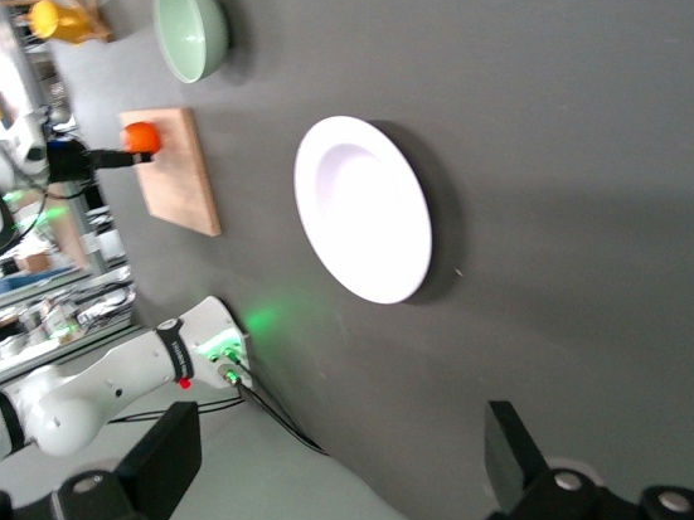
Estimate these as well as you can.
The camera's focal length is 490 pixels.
Which is further into the scene, pixel (224,460) or the plate?
Answer: pixel (224,460)
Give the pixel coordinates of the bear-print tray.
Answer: no bear-print tray visible
Give an estimate of the distance between the orange @ (141,139) and pixel (30,413). Answer in centimeters.
Answer: 51.2 cm
